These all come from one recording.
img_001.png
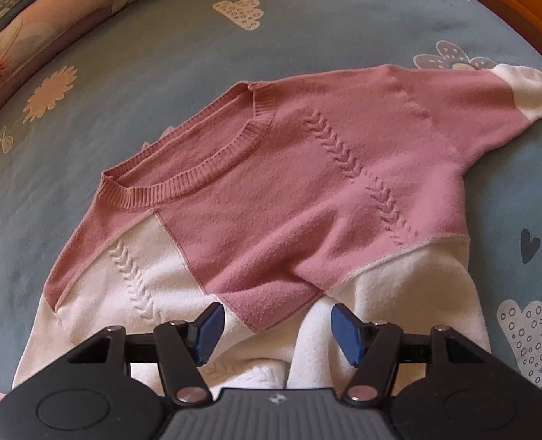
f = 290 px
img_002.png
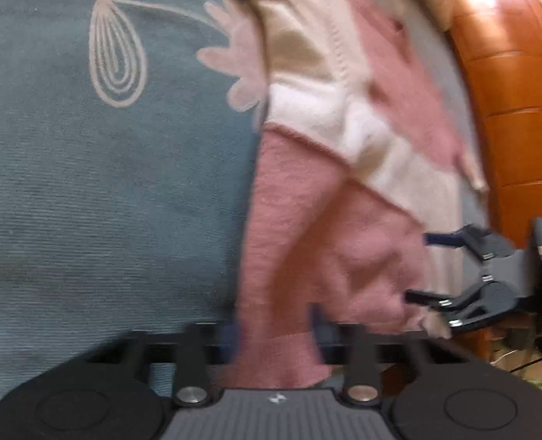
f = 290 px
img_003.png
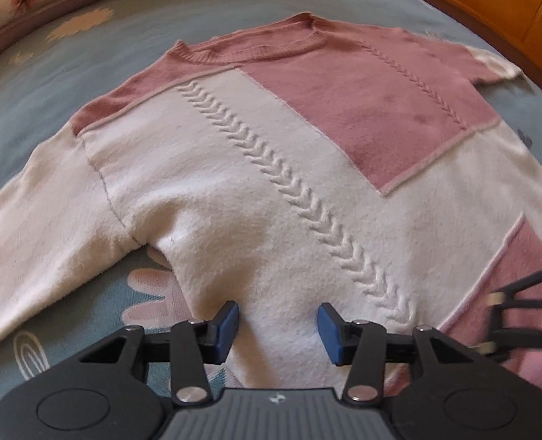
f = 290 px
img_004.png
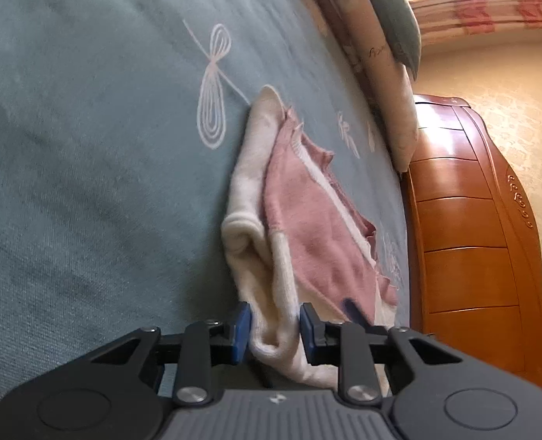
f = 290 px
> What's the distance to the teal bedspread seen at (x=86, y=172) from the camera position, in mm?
94 mm.
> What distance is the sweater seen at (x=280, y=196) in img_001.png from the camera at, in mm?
260 mm.
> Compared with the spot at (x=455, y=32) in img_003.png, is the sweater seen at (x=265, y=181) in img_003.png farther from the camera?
Nope.
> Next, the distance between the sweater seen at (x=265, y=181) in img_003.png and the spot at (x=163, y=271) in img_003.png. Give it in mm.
91 mm.
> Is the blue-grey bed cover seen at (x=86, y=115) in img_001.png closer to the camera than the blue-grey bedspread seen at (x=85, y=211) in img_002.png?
Nope.
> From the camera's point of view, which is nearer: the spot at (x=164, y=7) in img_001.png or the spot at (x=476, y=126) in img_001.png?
The spot at (x=476, y=126) in img_001.png.
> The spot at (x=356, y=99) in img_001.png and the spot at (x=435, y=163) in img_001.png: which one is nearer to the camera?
The spot at (x=435, y=163) in img_001.png.
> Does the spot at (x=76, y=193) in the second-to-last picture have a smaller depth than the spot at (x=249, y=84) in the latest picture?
Yep.
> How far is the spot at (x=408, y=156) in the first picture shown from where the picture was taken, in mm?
256 mm.
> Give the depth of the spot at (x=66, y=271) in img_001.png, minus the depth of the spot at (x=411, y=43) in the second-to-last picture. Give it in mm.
-104 mm.
